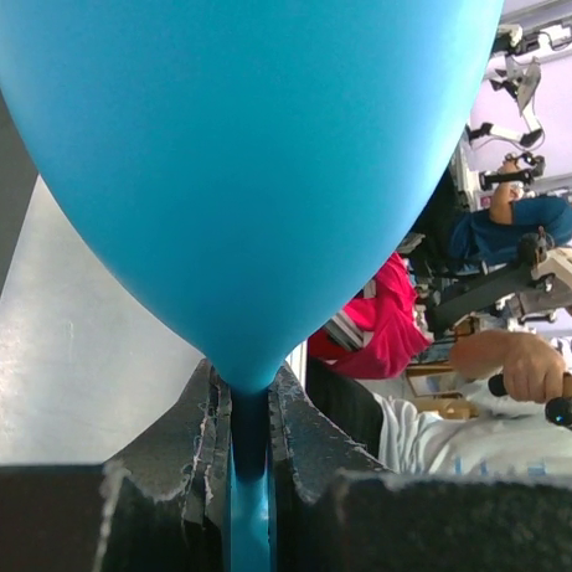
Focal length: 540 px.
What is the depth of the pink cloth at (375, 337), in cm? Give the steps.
Actual size ≈ 19.2 cm
Endpoints: (342, 374), (415, 294)
Size in the image = sqrt((415 - 342)^2 + (374 - 294)^2) = 108 px
Distance = focal length * actual size / size in the image = 540 * 19.2 / 108 = 96.0 cm
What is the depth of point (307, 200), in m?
0.074
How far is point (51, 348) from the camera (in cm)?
36.5
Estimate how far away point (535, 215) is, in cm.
244.0
